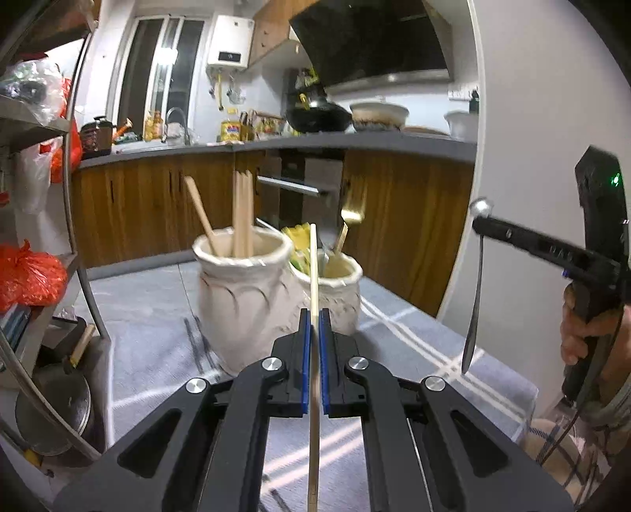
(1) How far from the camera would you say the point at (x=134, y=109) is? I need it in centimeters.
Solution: The camera is 133.9 cm from the point at (x=134, y=109).
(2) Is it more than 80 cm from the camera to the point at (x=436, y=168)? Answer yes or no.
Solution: no
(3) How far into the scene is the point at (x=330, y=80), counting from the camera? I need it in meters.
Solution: Its depth is about 1.249 m.
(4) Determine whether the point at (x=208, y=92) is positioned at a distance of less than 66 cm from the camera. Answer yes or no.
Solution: no
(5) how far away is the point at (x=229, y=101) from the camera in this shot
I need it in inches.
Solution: About 66.8 in from the camera.
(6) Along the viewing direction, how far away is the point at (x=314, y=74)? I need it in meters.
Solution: It's 1.324 m away.
